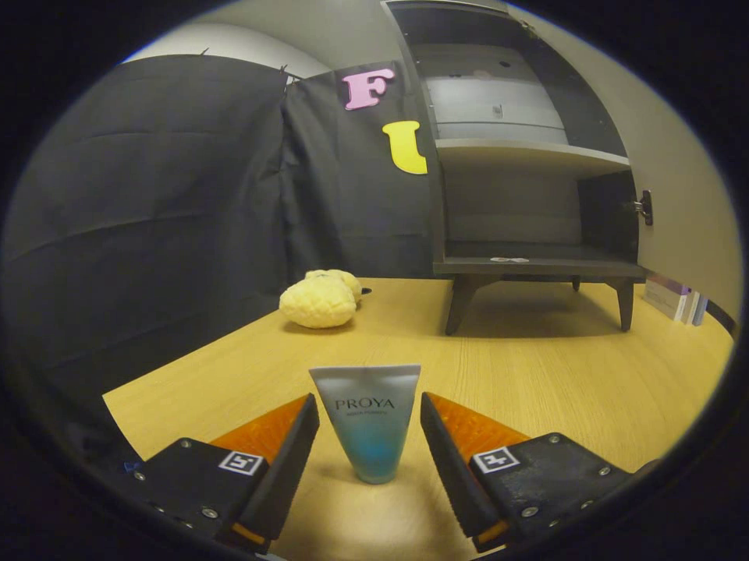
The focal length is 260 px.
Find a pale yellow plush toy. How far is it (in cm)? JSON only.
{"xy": [320, 301], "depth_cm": 43.3}
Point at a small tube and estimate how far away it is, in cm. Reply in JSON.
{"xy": [368, 392], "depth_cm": 11.3}
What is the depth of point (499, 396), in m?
0.232
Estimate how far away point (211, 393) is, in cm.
25.9
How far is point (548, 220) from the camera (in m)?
0.477
